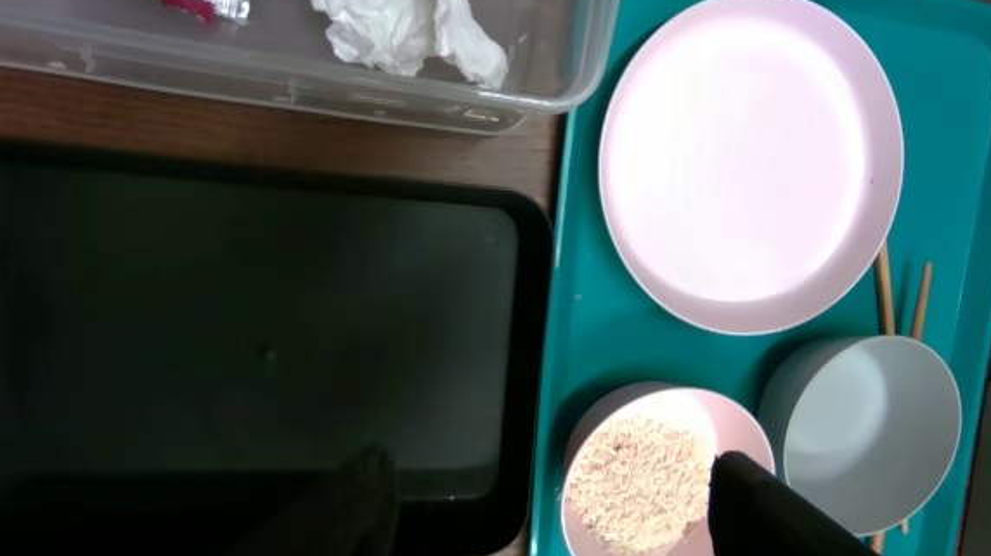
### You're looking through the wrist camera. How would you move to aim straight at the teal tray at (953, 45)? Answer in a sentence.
Aiming the tool tip at the teal tray at (953, 45) without moving forward requires 9.9 in to the right and 1.9 in up.

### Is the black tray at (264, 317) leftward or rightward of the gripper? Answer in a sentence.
Relative to the gripper, the black tray at (264, 317) is on the left.

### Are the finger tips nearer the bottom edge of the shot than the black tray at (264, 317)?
Yes.

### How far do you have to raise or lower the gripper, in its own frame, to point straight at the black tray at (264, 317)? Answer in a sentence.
In the end effector's frame, the vertical correction needed to align with the black tray at (264, 317) is 2.8 in down.

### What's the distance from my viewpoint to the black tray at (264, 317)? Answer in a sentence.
The black tray at (264, 317) sits 11.1 in from the camera.

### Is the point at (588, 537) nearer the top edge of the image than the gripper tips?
No.

